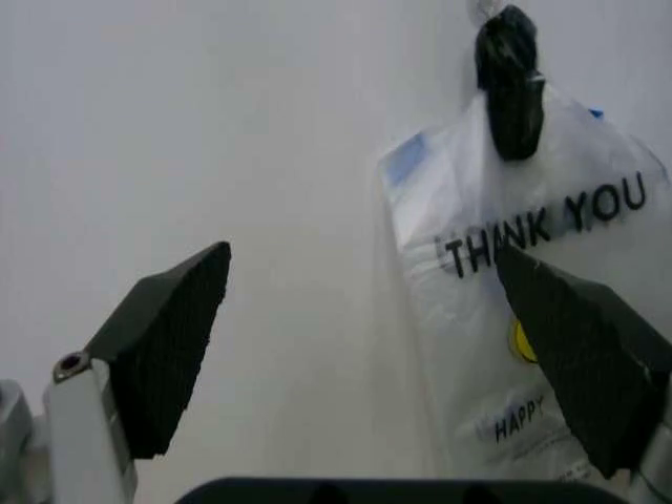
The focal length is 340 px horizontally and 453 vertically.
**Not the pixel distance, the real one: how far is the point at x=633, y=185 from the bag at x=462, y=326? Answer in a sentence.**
Going straight from the point at x=633, y=185 to the bag at x=462, y=326 covers 22.4 cm.

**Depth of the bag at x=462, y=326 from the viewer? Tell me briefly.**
The bag at x=462, y=326 is at a depth of 33.4 cm.

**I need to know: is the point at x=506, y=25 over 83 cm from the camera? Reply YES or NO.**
NO

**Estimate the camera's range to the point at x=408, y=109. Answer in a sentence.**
The range from the camera to the point at x=408, y=109 is 34.9 cm.

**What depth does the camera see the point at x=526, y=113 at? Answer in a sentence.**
Looking through the camera, the point at x=526, y=113 is about 35.7 cm away.

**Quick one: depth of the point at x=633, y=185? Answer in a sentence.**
In camera coordinates, the point at x=633, y=185 has a depth of 36.1 cm.

